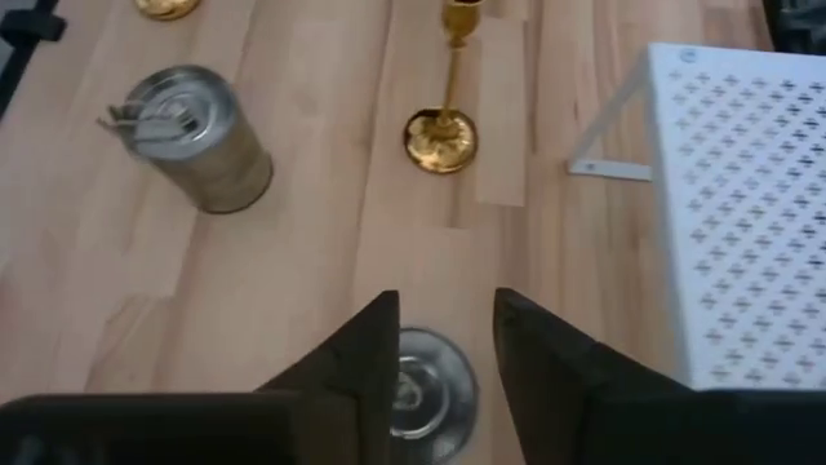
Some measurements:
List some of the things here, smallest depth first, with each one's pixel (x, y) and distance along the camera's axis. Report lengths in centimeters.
1. silver metal lid: [435, 403], 22.8 cm
2. metal canister: [187, 122], 27.4 cm
3. silver metal lid: [178, 113], 27.5 cm
4. gold candlestick: [444, 140], 36.4 cm
5. white perforated metal stand: [580, 163], 36.9 cm

